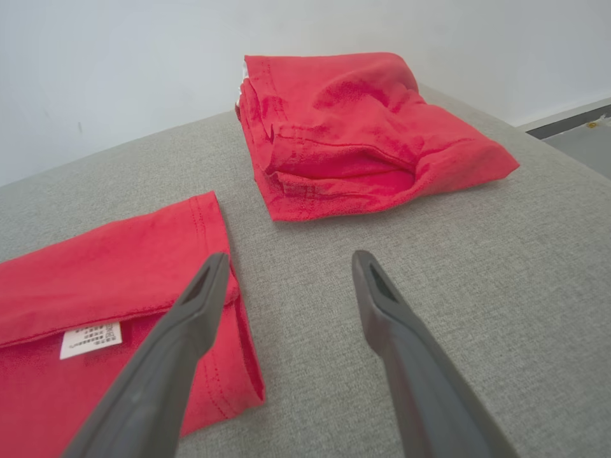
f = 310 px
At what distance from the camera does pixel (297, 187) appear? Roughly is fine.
around 18 cm
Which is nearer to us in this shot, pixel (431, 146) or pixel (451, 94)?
pixel (431, 146)
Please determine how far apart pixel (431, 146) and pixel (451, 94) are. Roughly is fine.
around 54 cm
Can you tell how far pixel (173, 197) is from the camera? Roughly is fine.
around 24 cm
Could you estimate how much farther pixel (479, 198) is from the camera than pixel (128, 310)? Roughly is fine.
around 4 cm
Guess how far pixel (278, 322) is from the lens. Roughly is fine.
around 15 cm
